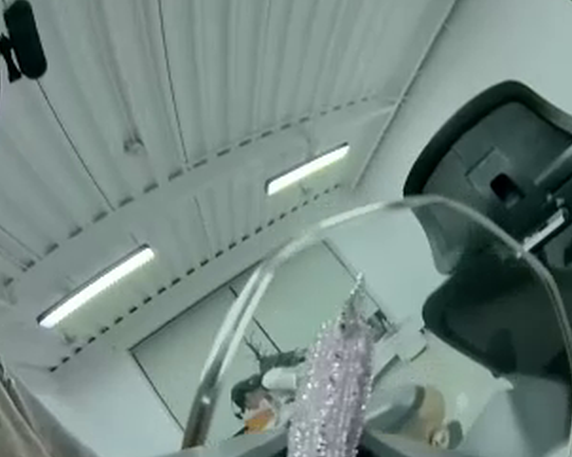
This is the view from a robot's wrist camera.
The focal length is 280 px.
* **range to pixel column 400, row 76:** 11.0 ft.
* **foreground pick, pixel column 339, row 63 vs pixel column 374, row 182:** Pixel column 339, row 63.
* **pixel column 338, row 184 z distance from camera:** 16.8 ft.
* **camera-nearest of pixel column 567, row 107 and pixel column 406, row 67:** Pixel column 567, row 107.
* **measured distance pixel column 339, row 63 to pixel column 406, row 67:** 3.6 ft.
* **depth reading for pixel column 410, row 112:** 11.7 ft.
